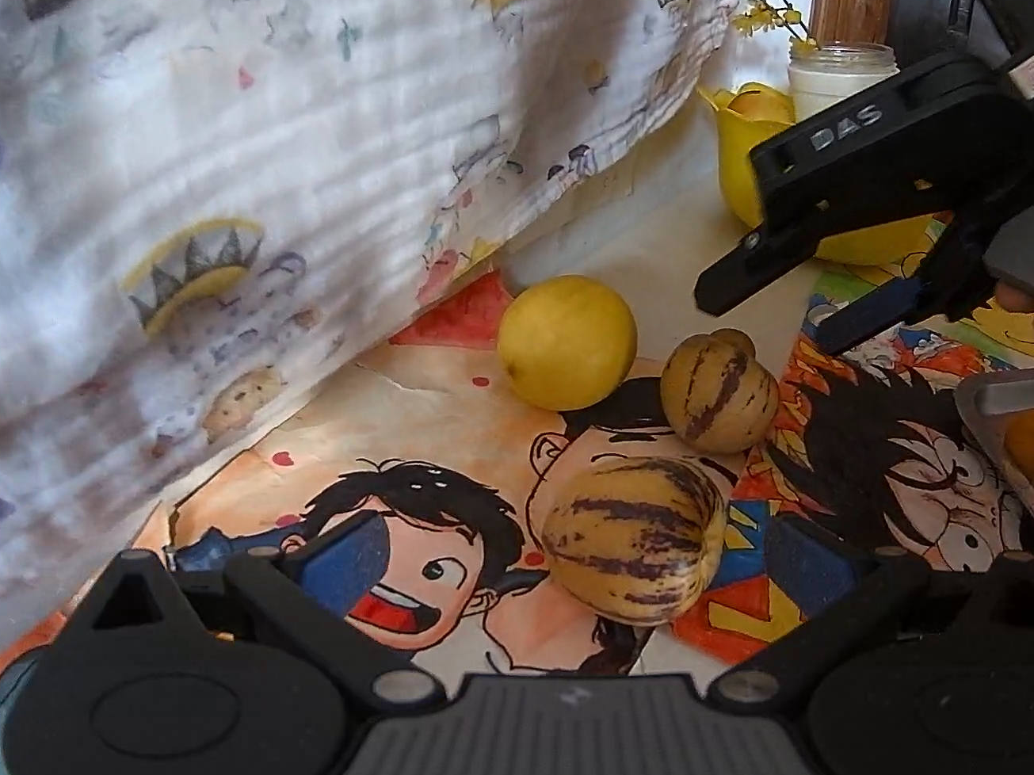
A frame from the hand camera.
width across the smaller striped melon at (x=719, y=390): 44 millimetres
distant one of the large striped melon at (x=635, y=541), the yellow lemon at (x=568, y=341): The yellow lemon
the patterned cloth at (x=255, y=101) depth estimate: 106 millimetres
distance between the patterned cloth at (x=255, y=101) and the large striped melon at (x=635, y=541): 140 millimetres
